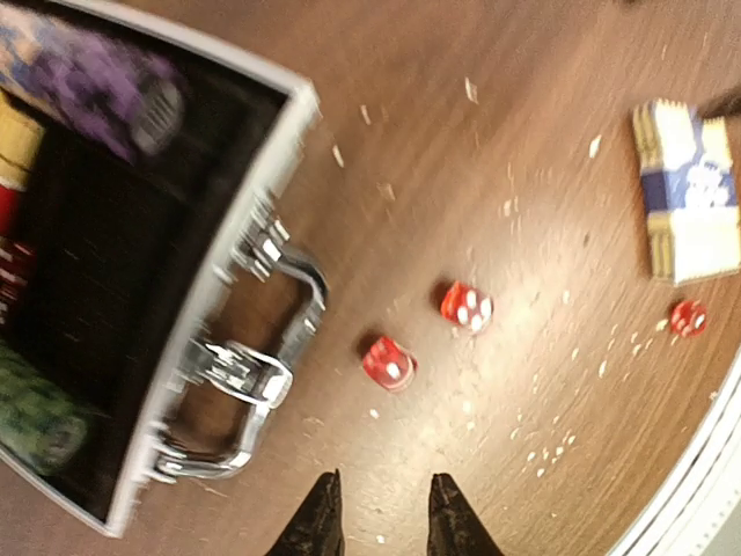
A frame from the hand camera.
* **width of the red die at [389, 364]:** 21 millimetres
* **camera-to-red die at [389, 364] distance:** 146 millimetres
